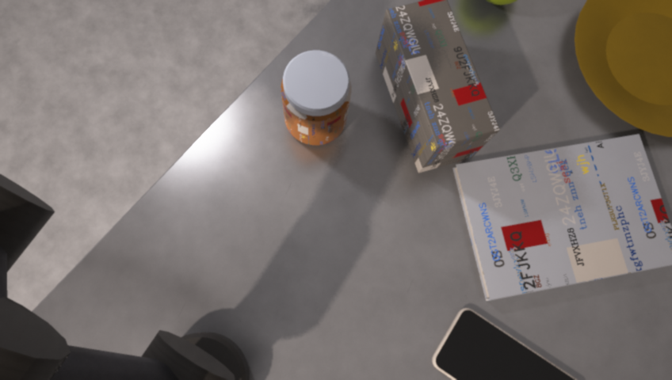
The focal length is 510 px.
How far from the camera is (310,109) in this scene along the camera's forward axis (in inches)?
19.15

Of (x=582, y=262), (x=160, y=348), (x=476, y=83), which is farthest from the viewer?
(x=582, y=262)

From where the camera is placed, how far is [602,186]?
0.57m

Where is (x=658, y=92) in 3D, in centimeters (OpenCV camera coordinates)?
(39.1, -11.9, 61.3)

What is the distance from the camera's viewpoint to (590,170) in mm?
574

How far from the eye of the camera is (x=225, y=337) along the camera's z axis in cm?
51.0

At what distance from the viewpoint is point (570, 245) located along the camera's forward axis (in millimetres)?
551

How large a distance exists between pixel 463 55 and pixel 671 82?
0.30 m

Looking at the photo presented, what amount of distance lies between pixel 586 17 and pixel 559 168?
20.1 cm

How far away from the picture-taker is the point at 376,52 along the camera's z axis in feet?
1.98

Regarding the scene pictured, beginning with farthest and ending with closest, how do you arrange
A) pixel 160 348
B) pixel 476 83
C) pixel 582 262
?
pixel 582 262 → pixel 476 83 → pixel 160 348

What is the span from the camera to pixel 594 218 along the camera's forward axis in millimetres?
560

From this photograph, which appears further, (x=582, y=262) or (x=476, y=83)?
(x=582, y=262)

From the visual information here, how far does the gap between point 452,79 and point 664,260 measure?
12.18 inches

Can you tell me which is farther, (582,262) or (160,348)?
(582,262)

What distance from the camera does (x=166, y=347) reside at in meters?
0.36

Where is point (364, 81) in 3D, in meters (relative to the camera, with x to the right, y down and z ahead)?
(0.034, -0.130, 0.602)

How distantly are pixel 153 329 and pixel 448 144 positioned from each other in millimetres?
353

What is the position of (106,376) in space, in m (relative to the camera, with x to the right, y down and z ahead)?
(-0.125, 0.101, 0.275)

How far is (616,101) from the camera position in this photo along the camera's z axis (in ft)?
1.96

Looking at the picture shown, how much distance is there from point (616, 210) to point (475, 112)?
0.21 m
